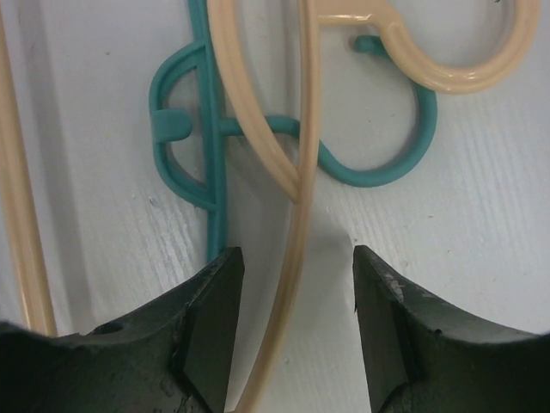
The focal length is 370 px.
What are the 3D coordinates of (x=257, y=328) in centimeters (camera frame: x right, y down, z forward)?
(-0.7, 5.1, 15.7)

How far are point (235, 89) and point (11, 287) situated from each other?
0.116m

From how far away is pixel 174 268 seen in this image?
0.153m

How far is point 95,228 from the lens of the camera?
150mm

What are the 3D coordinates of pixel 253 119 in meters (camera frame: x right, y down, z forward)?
(-0.008, -0.032, 0.136)

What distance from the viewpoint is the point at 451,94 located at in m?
0.146

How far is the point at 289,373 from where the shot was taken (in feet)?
0.523

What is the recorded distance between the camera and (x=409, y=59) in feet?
0.457

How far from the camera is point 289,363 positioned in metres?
0.159

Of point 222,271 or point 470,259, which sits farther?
point 470,259

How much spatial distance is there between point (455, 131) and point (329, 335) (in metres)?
0.102

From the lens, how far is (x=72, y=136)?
146 millimetres

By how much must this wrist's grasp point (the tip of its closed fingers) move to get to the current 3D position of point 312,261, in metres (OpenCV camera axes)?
(0.007, 0.004, 0.006)

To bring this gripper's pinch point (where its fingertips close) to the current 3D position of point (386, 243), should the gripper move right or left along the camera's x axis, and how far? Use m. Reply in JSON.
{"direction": "right", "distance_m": 0.038}

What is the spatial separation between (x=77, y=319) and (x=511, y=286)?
18.6 cm

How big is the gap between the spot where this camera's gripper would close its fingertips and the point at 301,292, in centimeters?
1.9

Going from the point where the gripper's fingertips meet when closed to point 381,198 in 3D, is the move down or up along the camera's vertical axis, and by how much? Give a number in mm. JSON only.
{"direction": "up", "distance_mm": 22}

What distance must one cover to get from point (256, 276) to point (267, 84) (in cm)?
7.7

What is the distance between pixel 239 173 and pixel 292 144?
0.024 m

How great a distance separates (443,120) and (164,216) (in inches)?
4.77

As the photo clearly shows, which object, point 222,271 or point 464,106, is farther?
point 464,106

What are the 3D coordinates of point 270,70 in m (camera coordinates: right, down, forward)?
(-0.002, -0.053, 0.146)

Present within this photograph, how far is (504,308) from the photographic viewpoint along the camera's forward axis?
16.1cm

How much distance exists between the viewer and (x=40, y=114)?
0.474 ft
